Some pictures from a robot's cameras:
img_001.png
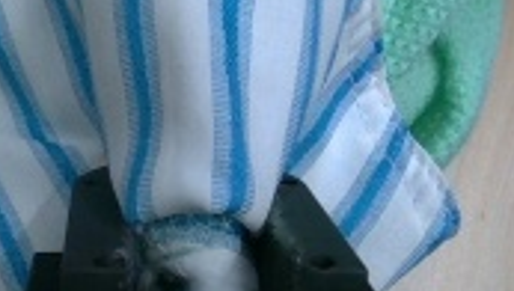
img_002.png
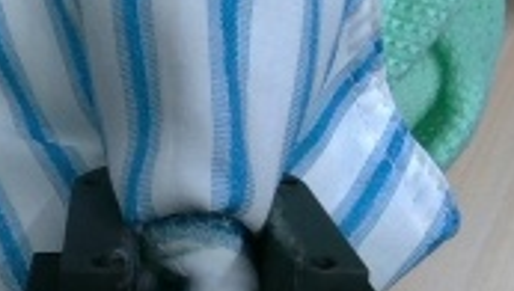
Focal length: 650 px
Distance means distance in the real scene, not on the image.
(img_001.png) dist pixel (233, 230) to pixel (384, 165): 28 mm
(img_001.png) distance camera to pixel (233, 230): 88 mm
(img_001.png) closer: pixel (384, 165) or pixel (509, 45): pixel (384, 165)
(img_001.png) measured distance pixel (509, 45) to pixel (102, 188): 199 mm
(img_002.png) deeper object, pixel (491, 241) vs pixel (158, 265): pixel (491, 241)
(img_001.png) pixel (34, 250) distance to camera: 95 mm
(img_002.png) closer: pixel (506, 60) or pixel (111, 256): pixel (111, 256)
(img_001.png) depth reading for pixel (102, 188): 93 mm
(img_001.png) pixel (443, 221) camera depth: 109 mm
